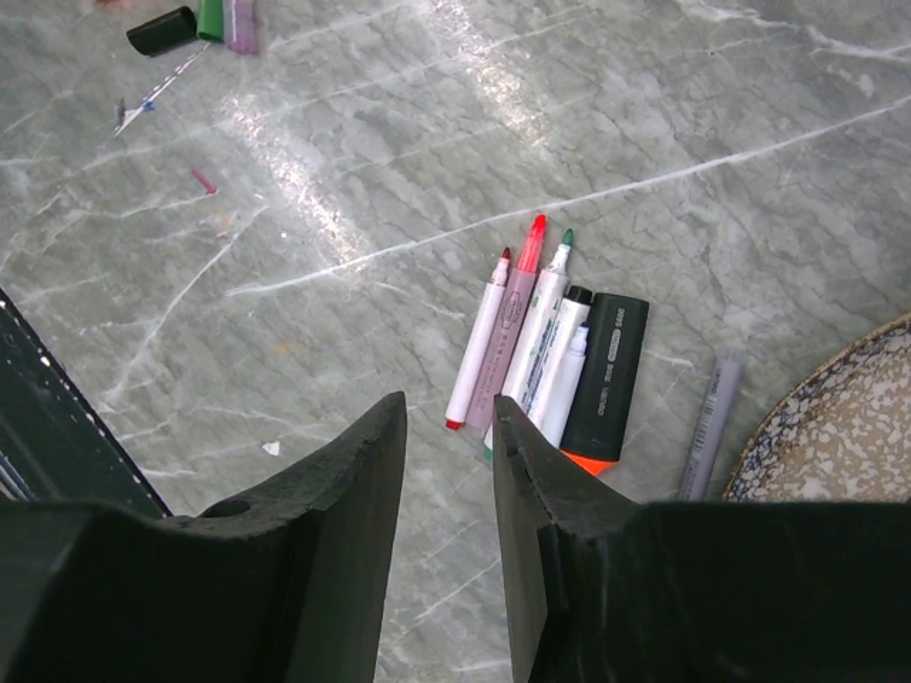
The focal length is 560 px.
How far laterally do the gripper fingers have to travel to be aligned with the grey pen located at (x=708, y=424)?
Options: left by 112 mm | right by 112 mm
right by 112 mm
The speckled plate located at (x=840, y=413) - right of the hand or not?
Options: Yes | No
Yes
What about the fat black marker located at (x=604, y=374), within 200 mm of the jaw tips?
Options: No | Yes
Yes
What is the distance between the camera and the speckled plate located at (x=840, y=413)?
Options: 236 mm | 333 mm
236 mm
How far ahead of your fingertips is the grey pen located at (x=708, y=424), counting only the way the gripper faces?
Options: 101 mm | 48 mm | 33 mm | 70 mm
48 mm
